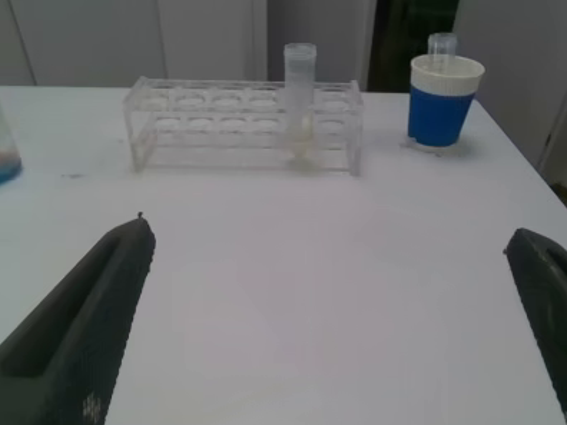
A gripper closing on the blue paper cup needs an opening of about 62 millimetres.
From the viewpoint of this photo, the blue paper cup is 487 millimetres away.
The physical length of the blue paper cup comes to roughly 91 millimetres.
